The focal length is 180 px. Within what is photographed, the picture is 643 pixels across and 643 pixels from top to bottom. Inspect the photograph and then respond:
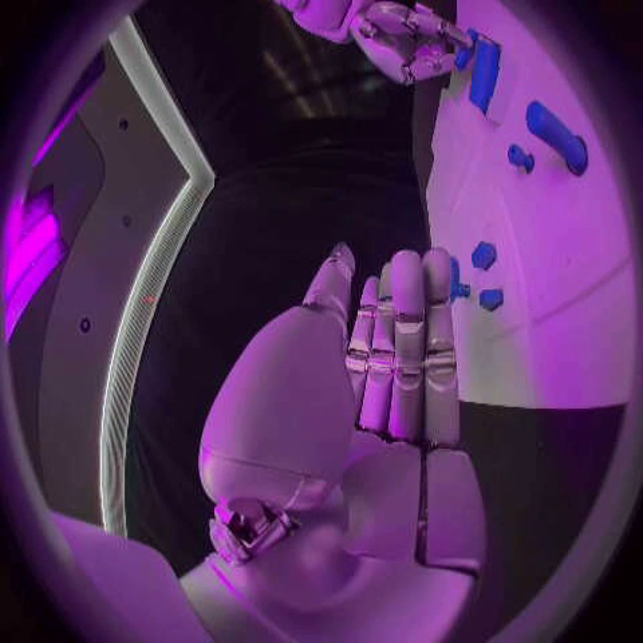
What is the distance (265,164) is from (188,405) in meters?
1.453

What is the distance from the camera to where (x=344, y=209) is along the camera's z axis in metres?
0.856

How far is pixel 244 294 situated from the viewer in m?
0.882

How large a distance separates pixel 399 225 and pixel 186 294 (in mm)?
1342

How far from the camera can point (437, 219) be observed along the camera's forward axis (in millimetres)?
305

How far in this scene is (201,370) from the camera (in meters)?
0.841

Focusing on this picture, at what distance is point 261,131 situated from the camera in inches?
42.11

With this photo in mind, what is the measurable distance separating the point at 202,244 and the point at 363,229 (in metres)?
1.141

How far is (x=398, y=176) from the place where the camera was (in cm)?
84.1

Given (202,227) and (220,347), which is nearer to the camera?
(220,347)

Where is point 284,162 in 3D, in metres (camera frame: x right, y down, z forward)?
(-0.283, -0.927, 1.119)

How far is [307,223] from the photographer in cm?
89.3

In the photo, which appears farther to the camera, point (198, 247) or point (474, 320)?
point (198, 247)

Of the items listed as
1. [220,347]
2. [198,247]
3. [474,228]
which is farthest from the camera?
[198,247]

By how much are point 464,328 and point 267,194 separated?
1.231 meters

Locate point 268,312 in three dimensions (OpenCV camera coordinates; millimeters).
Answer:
(-252, -32, 811)

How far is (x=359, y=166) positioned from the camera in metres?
0.922

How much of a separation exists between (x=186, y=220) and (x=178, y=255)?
30.6 cm

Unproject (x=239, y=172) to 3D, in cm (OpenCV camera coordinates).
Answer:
(-73.5, -104.2, 128.3)

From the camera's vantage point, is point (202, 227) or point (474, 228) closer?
point (474, 228)

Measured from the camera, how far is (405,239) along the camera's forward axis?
734mm

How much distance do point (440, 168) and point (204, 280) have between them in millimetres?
1244

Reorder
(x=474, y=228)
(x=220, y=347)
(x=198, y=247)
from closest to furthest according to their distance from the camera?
1. (x=474, y=228)
2. (x=220, y=347)
3. (x=198, y=247)
